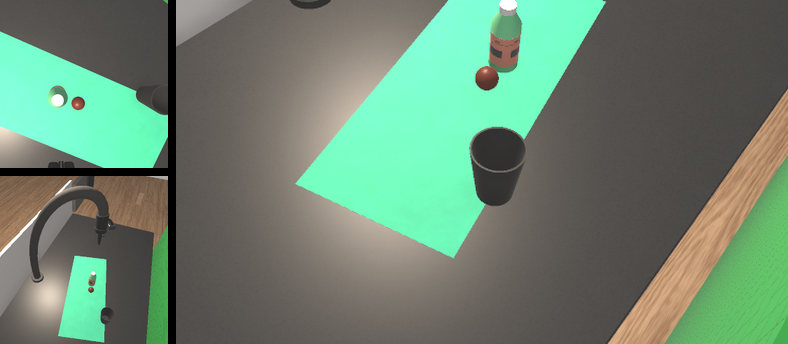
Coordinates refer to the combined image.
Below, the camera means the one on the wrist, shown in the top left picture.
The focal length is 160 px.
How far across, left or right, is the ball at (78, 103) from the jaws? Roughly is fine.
6 cm right.
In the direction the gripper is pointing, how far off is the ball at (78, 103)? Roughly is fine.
Roughly 38 cm.
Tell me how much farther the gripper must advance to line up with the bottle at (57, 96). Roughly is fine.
Roughly 29 cm.
